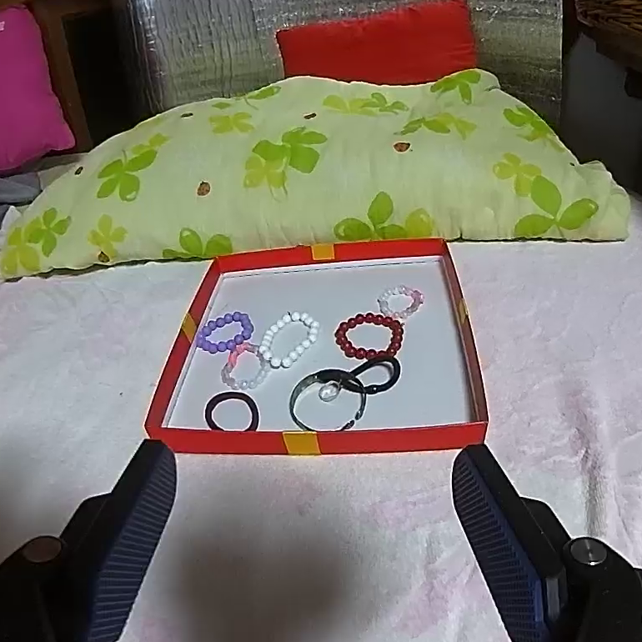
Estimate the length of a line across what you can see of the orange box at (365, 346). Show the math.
Actual size ≈ 28.0 cm
Endpoints: (168, 357), (473, 341)
Size in the image = √((473 − 168)² + (357 − 341)²) = 305 px
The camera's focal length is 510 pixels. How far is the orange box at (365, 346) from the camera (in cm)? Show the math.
Depth = focal length × actual size / size in the image = 510 × 28.0 / 305 = 46.8 cm
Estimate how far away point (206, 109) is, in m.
0.755
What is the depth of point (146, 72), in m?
1.120
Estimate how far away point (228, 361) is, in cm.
47.4
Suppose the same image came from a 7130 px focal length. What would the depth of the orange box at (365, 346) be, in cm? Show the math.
Depth = focal length × actual size / size in the image = 7130 × 28.0 / 305 = 654.6 cm
